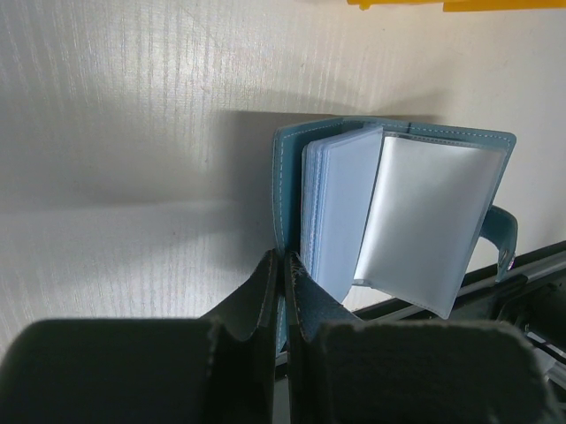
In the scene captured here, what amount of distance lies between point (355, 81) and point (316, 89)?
23mm

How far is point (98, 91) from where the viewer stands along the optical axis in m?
0.11

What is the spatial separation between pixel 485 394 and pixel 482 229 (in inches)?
7.32

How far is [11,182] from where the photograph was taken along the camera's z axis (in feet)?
0.36

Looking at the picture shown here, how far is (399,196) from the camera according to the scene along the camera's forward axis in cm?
18.2

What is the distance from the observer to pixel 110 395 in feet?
0.10

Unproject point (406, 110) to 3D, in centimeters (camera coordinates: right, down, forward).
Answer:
(6.6, -5.8, 18.8)

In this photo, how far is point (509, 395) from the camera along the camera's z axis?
29 mm

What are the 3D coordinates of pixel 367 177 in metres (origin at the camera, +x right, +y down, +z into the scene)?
(0.038, -0.018, 0.160)

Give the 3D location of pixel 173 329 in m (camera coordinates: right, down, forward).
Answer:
(-0.011, 0.011, 0.033)

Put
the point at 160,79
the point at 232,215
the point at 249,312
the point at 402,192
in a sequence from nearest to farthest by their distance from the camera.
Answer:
the point at 249,312, the point at 160,79, the point at 232,215, the point at 402,192

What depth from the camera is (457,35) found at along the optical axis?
0.606ft

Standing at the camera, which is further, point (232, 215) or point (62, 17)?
point (232, 215)

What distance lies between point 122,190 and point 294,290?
7.7 centimetres

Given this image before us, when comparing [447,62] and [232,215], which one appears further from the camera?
[447,62]

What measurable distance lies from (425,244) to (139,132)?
14.8 centimetres

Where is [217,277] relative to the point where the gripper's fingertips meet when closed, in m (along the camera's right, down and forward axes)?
(-0.032, 0.012, 0.019)

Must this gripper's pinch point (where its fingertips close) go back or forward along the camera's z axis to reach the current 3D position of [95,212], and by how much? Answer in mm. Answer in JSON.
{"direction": "back", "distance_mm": 23}

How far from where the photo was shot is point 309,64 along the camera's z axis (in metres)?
0.15

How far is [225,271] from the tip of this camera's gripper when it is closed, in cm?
3.5

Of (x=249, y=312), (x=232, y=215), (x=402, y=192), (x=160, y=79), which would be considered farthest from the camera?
(x=402, y=192)

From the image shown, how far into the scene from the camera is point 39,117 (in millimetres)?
106

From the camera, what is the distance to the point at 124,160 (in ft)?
0.41

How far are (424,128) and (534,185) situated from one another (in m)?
0.21

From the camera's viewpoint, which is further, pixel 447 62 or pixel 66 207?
pixel 447 62

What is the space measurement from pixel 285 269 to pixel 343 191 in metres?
0.04

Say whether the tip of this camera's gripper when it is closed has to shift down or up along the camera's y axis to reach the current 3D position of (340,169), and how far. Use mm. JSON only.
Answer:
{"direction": "up", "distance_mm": 36}
